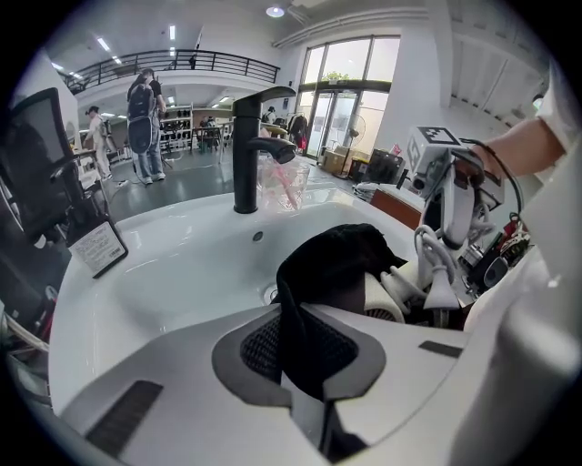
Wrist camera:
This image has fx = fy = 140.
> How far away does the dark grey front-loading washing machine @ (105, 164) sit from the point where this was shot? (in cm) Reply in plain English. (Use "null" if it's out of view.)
null
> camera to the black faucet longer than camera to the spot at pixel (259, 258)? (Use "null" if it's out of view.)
no
